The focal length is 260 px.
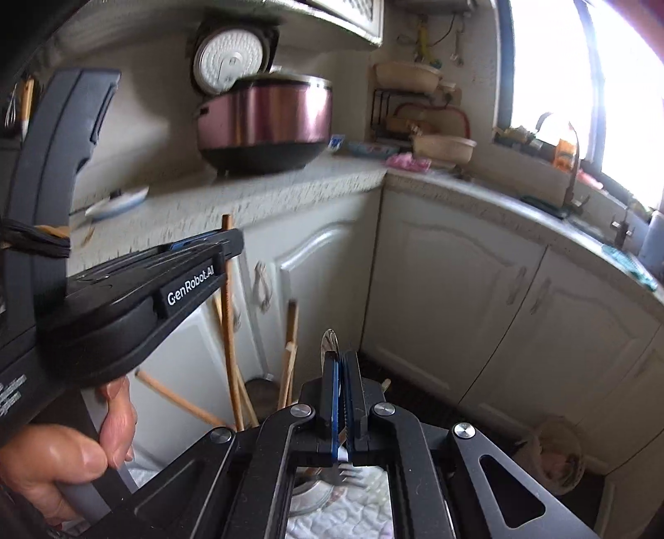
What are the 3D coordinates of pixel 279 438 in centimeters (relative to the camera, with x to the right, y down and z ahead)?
(-1.6, 4.2, 6.6)

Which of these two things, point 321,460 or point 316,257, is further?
point 316,257

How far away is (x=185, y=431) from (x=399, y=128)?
1.214 m

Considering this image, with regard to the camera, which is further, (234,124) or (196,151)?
(196,151)

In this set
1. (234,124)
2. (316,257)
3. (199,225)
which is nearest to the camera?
(199,225)

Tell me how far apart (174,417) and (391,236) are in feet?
2.319

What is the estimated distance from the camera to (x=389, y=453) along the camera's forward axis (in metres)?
0.066

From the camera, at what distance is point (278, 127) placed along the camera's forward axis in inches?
15.59

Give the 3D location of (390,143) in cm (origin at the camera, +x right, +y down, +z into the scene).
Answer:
(23.8, -63.4, 92.4)

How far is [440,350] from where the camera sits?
0.776 m

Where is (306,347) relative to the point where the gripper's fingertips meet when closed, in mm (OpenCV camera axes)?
(-75, 108, 565)

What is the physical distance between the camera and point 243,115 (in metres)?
0.372

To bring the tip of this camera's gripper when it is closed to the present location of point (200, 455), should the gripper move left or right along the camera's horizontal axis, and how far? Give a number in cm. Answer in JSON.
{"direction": "left", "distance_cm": 3.9}

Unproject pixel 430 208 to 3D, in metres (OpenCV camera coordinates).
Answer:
(0.246, -0.219, 0.592)

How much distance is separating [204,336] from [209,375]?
3.70 inches

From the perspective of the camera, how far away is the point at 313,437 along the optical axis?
0.235 ft

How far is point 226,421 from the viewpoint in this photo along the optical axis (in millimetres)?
525

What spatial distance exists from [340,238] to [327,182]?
173mm

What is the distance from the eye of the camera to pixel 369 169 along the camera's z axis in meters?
0.593

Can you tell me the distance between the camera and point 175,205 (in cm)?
33.1

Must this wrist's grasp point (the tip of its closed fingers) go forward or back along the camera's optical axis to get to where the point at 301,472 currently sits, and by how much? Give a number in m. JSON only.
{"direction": "forward", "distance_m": 0.052}

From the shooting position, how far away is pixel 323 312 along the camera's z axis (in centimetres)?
68.9

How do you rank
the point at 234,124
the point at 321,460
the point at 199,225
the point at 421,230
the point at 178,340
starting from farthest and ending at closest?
the point at 421,230, the point at 234,124, the point at 178,340, the point at 199,225, the point at 321,460

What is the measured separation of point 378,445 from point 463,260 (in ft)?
2.082

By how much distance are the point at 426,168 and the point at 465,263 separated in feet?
0.910

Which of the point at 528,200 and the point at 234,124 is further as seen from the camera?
the point at 528,200

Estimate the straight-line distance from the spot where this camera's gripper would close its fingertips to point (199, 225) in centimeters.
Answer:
27.1
